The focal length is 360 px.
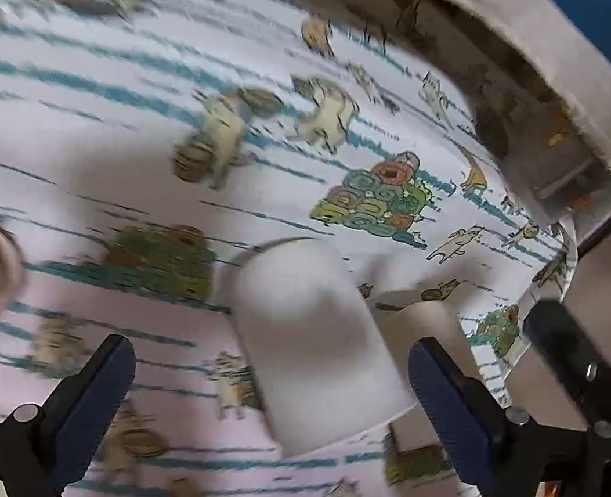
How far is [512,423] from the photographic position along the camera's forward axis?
0.067 metres

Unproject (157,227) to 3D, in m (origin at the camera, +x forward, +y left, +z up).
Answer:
(0.190, 0.084, 0.012)

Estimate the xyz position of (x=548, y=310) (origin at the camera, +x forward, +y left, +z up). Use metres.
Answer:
(0.125, -0.104, -0.027)

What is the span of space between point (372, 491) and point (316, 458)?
5.6cm

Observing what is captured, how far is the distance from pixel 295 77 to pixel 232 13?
0.058 m

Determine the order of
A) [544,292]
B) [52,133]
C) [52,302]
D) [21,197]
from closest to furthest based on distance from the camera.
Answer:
[52,133], [21,197], [52,302], [544,292]

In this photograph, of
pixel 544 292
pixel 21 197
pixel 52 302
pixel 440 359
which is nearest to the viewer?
pixel 440 359

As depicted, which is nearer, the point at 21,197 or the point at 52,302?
the point at 21,197

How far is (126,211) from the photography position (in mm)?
174

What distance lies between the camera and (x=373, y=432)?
0.796 ft

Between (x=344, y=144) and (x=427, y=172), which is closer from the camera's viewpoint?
(x=344, y=144)

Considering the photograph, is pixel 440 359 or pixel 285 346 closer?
pixel 440 359

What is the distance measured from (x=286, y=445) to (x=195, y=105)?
16.5cm

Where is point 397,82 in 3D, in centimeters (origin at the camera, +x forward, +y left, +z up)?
(21.8, -6.4, 11.1)

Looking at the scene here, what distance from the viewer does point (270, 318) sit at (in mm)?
186

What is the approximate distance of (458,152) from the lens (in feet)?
0.676

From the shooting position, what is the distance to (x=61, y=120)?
11.7 cm

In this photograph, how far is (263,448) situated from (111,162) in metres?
0.181

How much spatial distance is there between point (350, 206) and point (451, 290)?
18.3cm

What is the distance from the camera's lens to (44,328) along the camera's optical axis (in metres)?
0.158

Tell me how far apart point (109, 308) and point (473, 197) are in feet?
0.787

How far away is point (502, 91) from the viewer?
328 mm

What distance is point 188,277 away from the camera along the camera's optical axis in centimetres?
22.7
